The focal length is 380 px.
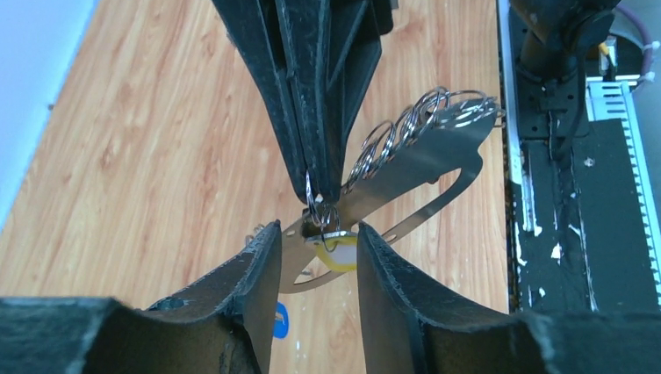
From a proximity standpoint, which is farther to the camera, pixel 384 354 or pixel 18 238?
pixel 18 238

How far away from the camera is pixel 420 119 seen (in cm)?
13.4

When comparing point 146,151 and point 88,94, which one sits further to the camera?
point 88,94

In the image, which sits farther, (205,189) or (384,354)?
(205,189)

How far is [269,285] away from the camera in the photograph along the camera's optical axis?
0.112m

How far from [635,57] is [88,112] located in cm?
77.3

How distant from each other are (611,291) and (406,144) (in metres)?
0.349

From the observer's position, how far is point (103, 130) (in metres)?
0.591

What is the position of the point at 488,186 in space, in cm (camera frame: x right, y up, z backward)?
(17.6, 0.0, -42.7)

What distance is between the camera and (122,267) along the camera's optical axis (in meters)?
0.493

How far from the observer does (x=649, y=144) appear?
40.4 centimetres

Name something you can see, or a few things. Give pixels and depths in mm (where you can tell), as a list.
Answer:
- keys (339, 258): 157 mm
- keyring (418, 160)
- small split ring (319, 210)

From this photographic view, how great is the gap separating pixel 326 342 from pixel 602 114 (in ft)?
1.299

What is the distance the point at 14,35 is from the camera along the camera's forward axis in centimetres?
59.9

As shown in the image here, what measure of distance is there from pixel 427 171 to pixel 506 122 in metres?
0.360

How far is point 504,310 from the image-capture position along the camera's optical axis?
1.242ft

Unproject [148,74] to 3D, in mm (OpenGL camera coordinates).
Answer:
(-299, 185, -615)

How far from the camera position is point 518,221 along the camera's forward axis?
16.01 inches
